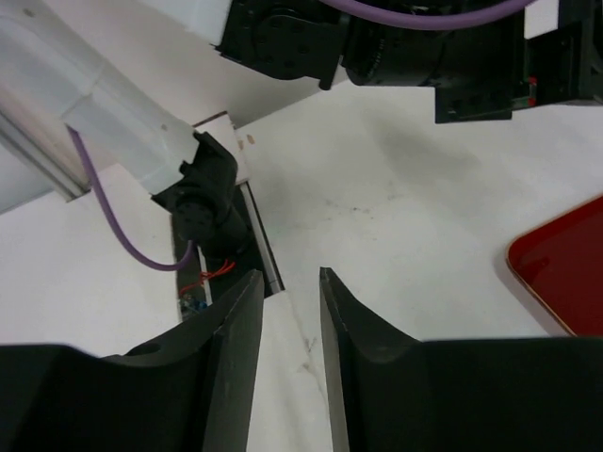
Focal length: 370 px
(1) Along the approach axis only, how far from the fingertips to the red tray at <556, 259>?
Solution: about 120 millimeters
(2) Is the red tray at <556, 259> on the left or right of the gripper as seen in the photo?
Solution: right
